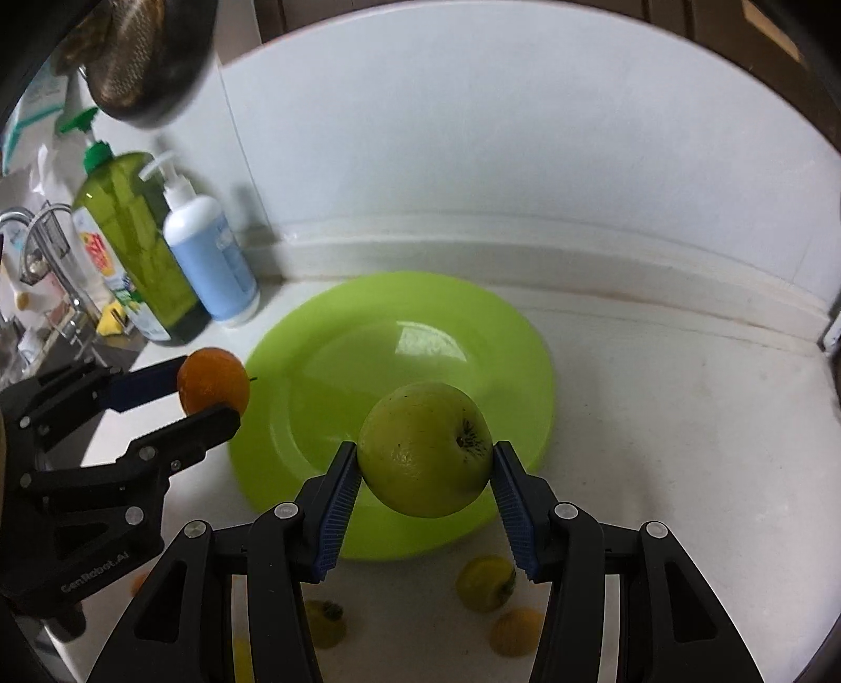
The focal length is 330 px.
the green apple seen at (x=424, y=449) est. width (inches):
1.8
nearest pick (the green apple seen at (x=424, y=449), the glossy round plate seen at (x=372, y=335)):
green apple
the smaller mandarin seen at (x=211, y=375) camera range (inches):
4.8
